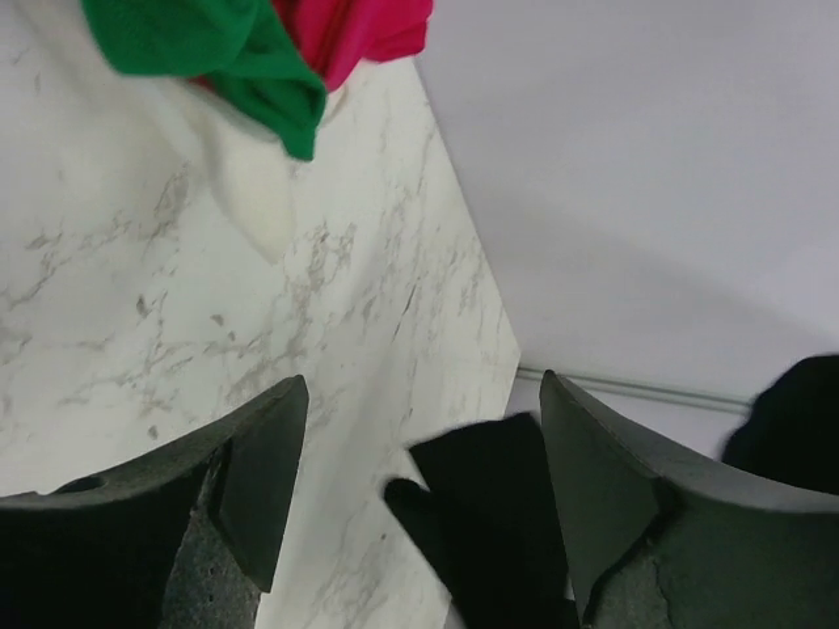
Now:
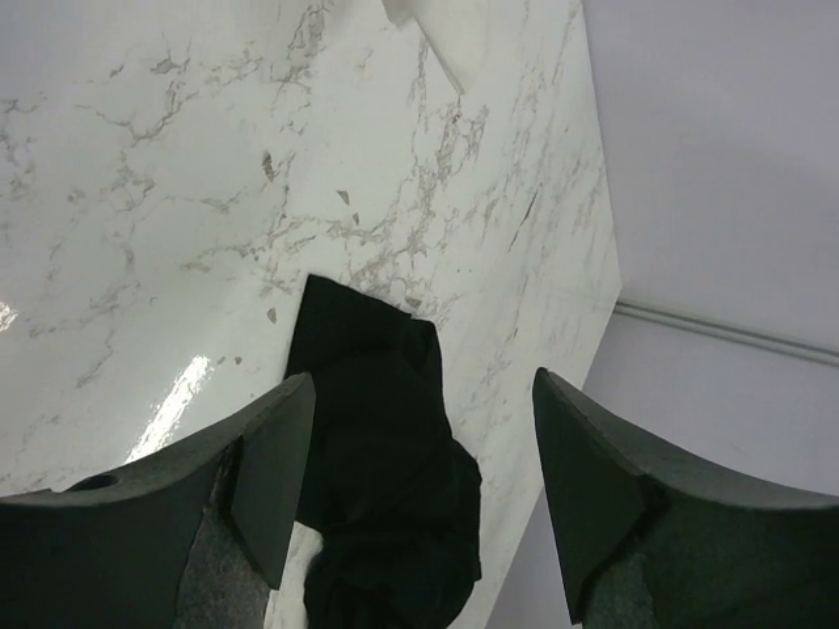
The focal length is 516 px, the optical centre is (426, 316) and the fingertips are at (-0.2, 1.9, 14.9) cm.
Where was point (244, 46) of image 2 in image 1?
[113, 215]
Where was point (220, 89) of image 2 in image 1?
[93, 252]
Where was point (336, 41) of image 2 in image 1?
[201, 196]
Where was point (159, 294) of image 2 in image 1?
[37, 430]
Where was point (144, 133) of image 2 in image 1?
[20, 297]
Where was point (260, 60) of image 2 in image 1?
[128, 224]
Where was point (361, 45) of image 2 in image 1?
[225, 195]
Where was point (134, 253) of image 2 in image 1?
[11, 399]
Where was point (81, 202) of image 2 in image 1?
out of view
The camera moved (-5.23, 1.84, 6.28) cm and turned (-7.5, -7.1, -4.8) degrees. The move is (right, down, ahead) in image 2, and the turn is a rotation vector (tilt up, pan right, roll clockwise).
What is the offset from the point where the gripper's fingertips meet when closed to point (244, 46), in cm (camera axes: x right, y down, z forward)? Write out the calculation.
Match in image 1: (113, 215)
Lens distortion: small
Corrected for the turn = (113, 215) rotated by (7.5, 7.1, 4.8) degrees = (197, 129)
Shift in y = 129 − 46 = 83 px
Pixels from centre = 129 − 316 = -187 px
Depth = (focal length × move down − pixels from centre × move ahead) / shift = (516 × 1.84 − (-187) × 6.28) / 83 = (949.44 − (-1174.36)) / 83 = 2123.8 / 83 = 25.6 cm
Right of the camera ≈ -9.1 cm
Down from the camera ≈ -13.7 cm
From the fingertips = (right, down, depth) − fingertips = (-9.1, -13.7, 25.6) − (-0.2, 1.9, 14.9) = (-8.9, -15.6, 10.7) cm
If I closed now, would that point be between the fingertips? no
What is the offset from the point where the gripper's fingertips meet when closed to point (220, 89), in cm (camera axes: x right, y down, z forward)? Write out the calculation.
Match in image 1: (93, 252)
Lens distortion: small
Corrected for the turn = (93, 252) rotated by (7.5, 7.1, 4.8) degrees = (178, 164)
Shift in y = 164 − 89 = 75 px
Pixels from centre = 164 − 316 = -152 px
Depth = (focal length × move down − pixels from centre × move ahead) / shift = (516 × 1.84 − (-152) × 6.28) / 75 = (949.44 − (-954.56)) / 75 = 1904 / 75 = 25.4 cm
Right of the camera ≈ -10.2 cm
Down from the camera ≈ -11.3 cm
From the fingertips = (right, down, depth) − fingertips = (-10.2, -11.3, 25.4) − (-0.2, 1.9, 14.9) = (-10.0, -13.2, 10.5) cm
If I closed now, would that point be between the fingertips? no
